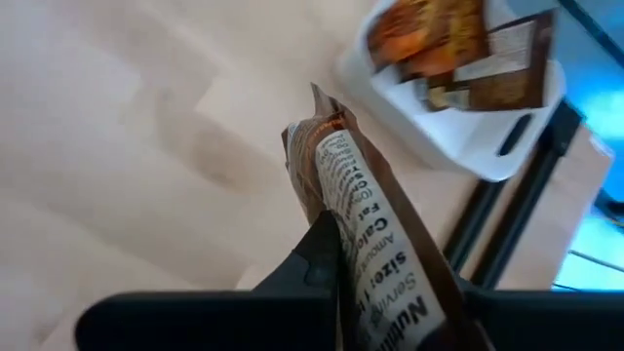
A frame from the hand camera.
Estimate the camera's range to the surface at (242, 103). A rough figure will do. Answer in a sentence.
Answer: It's 306 millimeters away.
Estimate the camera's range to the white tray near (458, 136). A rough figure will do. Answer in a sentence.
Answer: It's 353 millimeters away.
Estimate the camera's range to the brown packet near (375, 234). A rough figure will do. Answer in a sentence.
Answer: It's 76 millimeters away.
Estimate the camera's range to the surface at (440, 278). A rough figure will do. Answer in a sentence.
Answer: It's 61 millimeters away.
